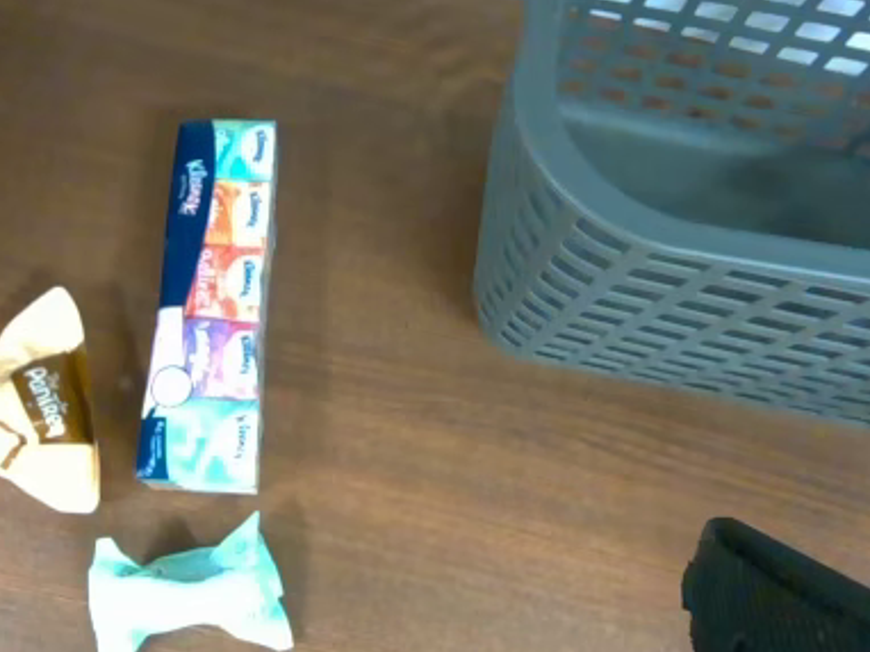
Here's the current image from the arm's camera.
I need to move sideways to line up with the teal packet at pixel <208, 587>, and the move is 0.074 m left.
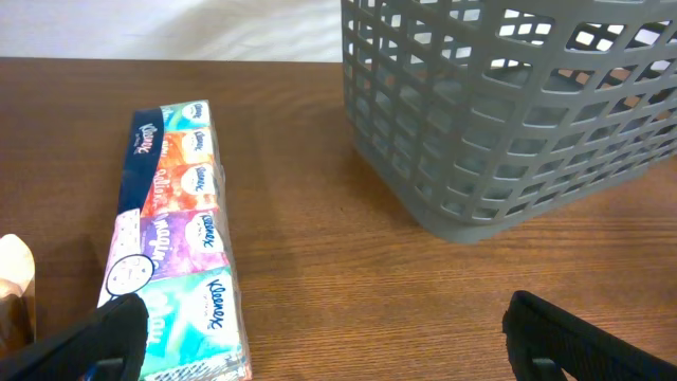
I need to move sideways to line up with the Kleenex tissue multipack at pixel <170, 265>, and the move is 0.100 m left.
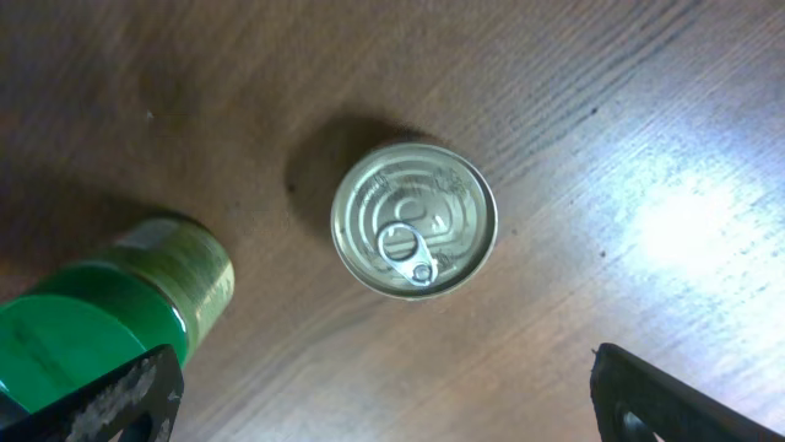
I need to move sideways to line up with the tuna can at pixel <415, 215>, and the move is 0.012 m right.
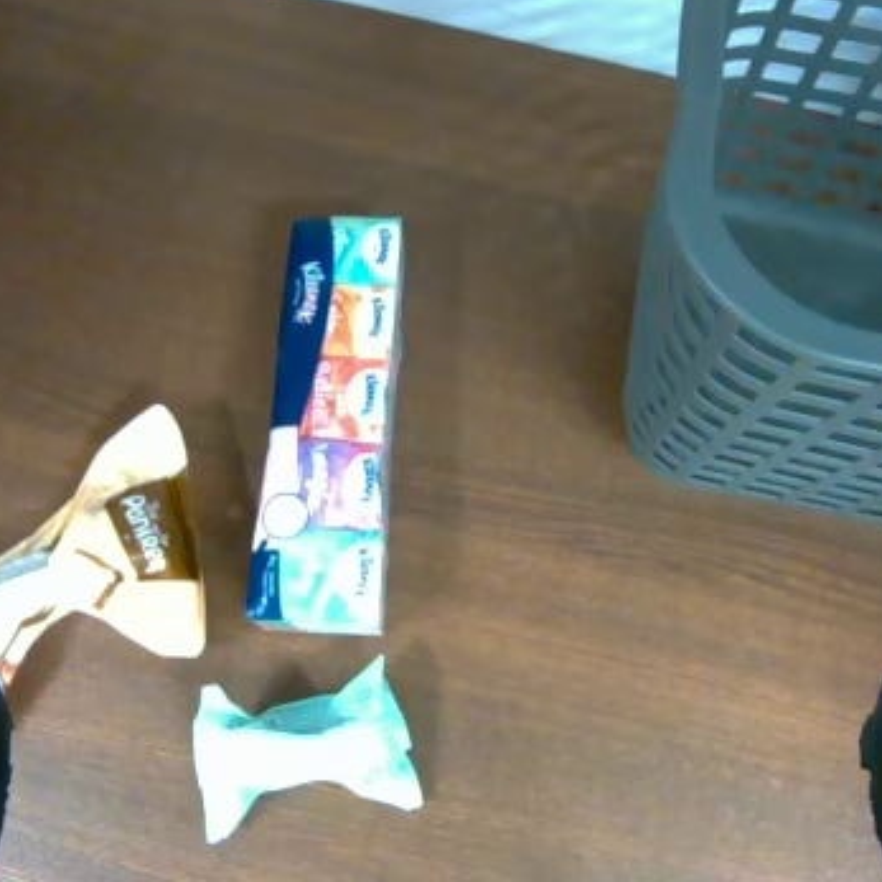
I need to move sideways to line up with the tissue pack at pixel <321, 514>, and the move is 0.086 m left.
